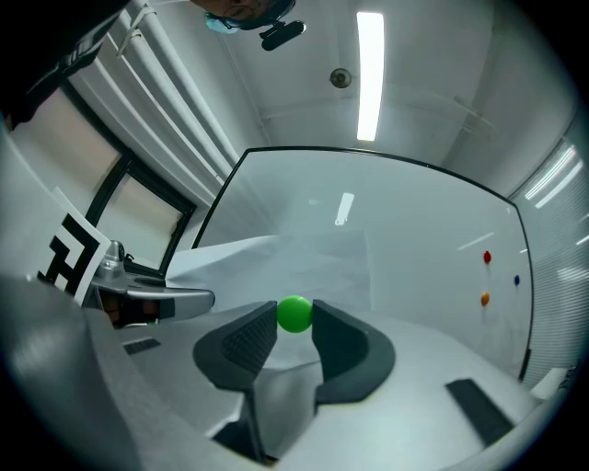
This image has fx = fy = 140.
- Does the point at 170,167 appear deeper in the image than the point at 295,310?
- yes
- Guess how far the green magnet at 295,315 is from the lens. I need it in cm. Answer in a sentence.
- That's 10.9 cm.
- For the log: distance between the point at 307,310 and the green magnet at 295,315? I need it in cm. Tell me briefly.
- ~1.1 cm
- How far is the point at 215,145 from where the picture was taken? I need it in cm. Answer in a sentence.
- Its depth is about 83.9 cm.
